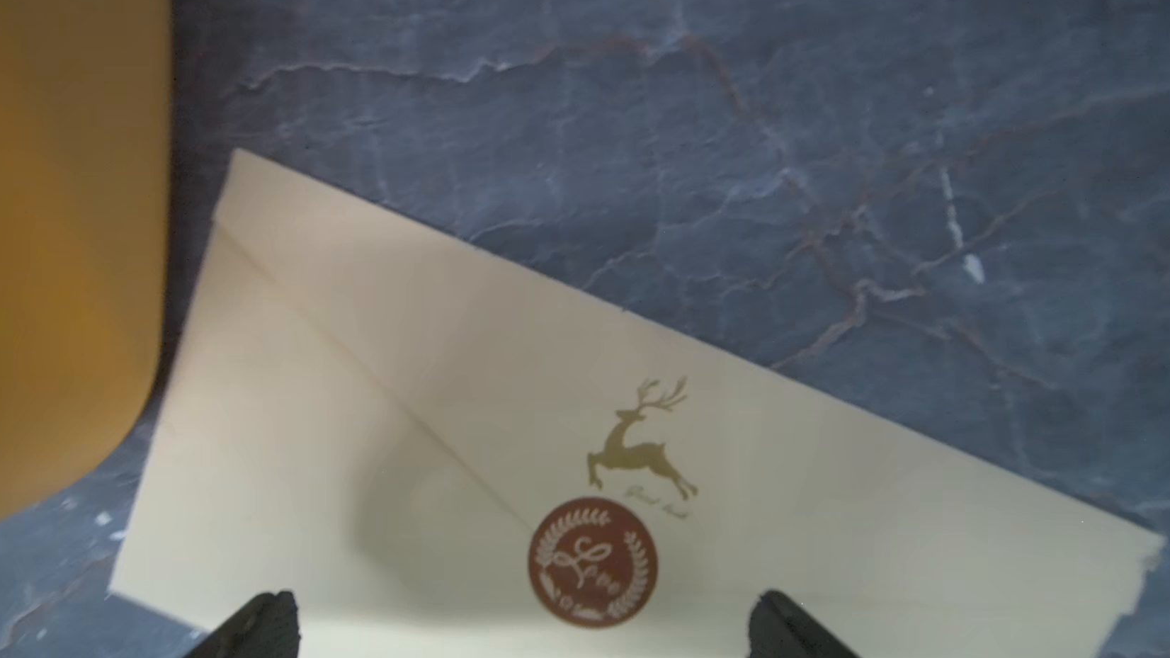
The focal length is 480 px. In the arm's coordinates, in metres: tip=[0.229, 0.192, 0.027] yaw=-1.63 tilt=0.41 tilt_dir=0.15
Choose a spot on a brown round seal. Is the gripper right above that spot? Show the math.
Brown round seal: pixel (593, 555)
Spot straight below the gripper: (531, 566)
Error right in the image ≈ 0.015 m
Error up in the image ≈ 0.003 m
Image right, in the arm's axes = (cos(yaw), sin(yaw)) = (cos(-1.63), sin(-1.63)) = (-0.059, -0.998)
Image up, in the arm's axes = (-sin(yaw), cos(yaw)) = (0.998, -0.059)
Move = error right × image right + error up × image up = 0.015 × (-0.059, -0.998) + 0.003 × (0.998, -0.059) = (0.002, -0.015) m
Target = tip + move = (0.229, 0.192) + (0.002, -0.015) = (0.231, 0.177) m
Distance to move = √(0.002² + (-0.015)²) = 0.015 m
Lined up (within 0.02 m)? 0.015 < 0.02, so yes
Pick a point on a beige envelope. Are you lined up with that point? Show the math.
Beige envelope: pixel (404, 393)
Spot straight below the gripper: (531, 566)
Error right in the image ≈ -0.030 m
Error up in the image ≈ 0.038 m
Image right, in the arm's axes = (cos(yaw), sin(yaw)) = (cos(-1.63), sin(-1.63)) = (-0.059, -0.998)
Image up, in the arm's axes = (-sin(yaw), cos(yaw)) = (0.998, -0.059)
Move = error right × image right + error up × image up = -0.030 × (-0.059, -0.998) + 0.038 × (0.998, -0.059) = (0.040, 0.028) m
Target = tip + move = (0.229, 0.192) + (0.040, 0.028) = (0.269, 0.220) m
Distance to move = √(0.040² + 0.028²) = 0.049 m
Lined up (within 0.02 m)? 0.049 ≥ 0.02, so no
